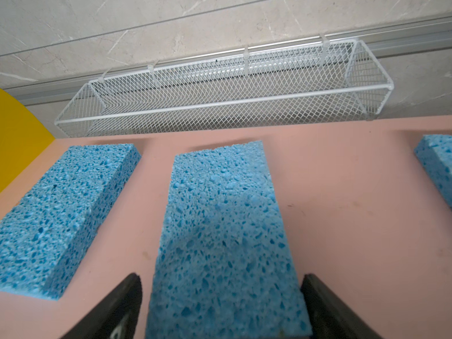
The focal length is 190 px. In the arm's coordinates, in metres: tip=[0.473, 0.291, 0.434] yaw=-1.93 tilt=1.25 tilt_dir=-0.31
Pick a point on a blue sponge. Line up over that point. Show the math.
Blue sponge: at (25, 259)
Where the gripper would land: (225, 292)
Offset right in the picture ≈ -0.126 m
Offset up in the picture ≈ 0.020 m
Picture right, in the arm's axes = (cos(yaw), sin(yaw)) = (cos(-1.93), sin(-1.93)) = (-0.352, -0.936)
Picture up, in the arm's axes = (-sin(yaw), cos(yaw)) = (0.936, -0.352)
Move = offset right × picture right + offset up × picture up = -0.126 × (-0.352, -0.936) + 0.020 × (0.936, -0.352) = (0.063, 0.111) m
New position = tip + move = (0.473, 0.291) + (0.063, 0.111) = (0.536, 0.402) m
Length of the move = √(0.063² + 0.111²) = 0.128 m
Lined up before moving (within 0.02 m)? 0.128 ≥ 0.02, so no
